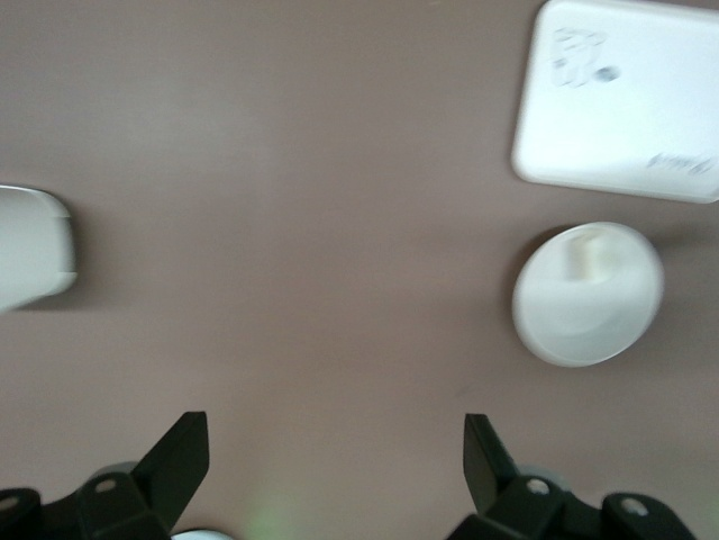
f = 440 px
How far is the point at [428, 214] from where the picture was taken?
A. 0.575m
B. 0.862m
A. 0.575m
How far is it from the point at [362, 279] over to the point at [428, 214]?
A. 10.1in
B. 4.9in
B. 4.9in
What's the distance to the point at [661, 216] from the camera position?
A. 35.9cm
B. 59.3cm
B. 59.3cm
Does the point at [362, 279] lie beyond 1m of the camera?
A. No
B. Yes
A. No
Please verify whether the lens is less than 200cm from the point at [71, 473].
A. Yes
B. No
A. Yes
